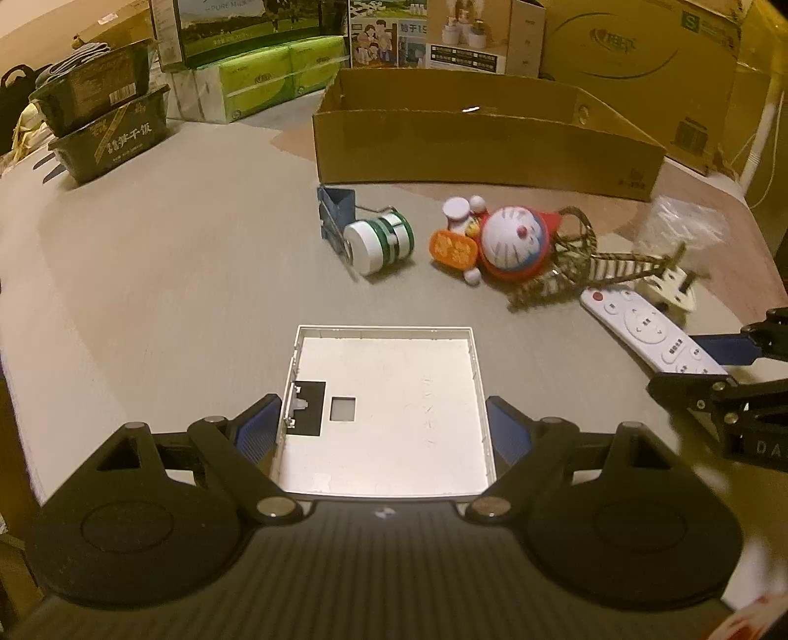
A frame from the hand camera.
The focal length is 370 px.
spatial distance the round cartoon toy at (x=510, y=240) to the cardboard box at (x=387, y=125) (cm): 14.4
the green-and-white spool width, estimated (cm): 3.8
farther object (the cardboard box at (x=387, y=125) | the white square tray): cardboard box
